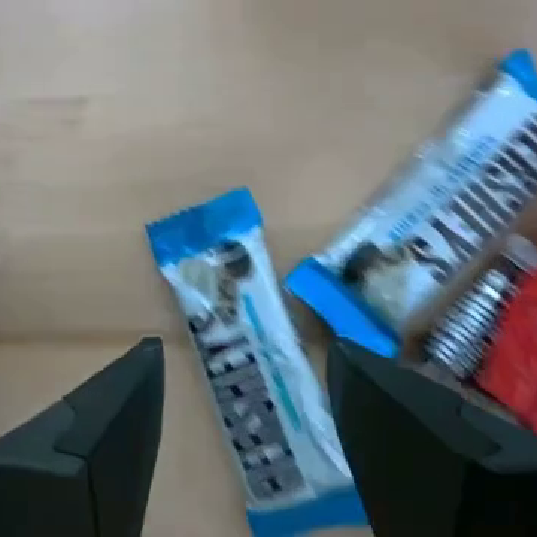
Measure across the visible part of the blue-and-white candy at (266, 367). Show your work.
Real span ≈ 2.6 cm
Endpoints: (211, 387), (305, 354)
Apparent span = √((305 - 211)² + (387 - 354)²) = 100 px
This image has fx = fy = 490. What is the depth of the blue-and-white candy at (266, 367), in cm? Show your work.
Distance from the camera = focal length · real span / apparent span = 490 · 2.6 / 100 = 12.7 cm
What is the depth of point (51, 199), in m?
0.148
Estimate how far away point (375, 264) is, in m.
0.127
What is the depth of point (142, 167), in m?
0.145
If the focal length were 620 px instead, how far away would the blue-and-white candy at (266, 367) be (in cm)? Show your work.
Distance from the camera = focal length · real span / apparent span = 620 · 2.6 / 100 = 16.1 cm
